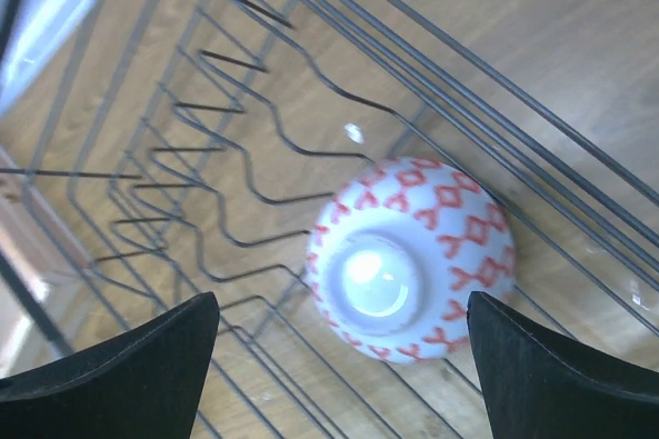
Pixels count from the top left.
What distance lies between the red-patterned bowl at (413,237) and the tips of the gripper? Report lengths in millimetres.

Approximately 61 mm.

